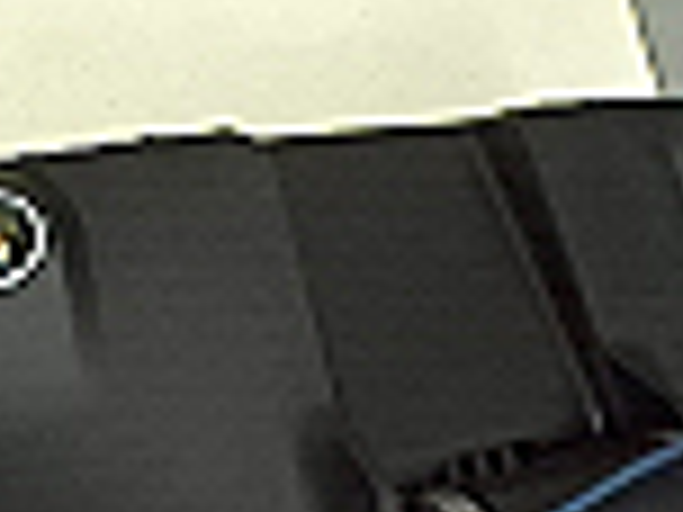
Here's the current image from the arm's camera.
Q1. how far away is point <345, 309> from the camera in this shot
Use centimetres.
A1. 53.0 centimeters

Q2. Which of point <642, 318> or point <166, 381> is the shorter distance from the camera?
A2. point <166, 381>

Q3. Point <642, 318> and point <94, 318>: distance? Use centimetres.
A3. 36.1 centimeters

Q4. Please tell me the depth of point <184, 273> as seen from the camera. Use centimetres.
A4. 47.6 centimeters

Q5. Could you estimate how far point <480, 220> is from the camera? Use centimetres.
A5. 59.5 centimeters

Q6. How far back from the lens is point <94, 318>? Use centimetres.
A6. 45.4 centimeters

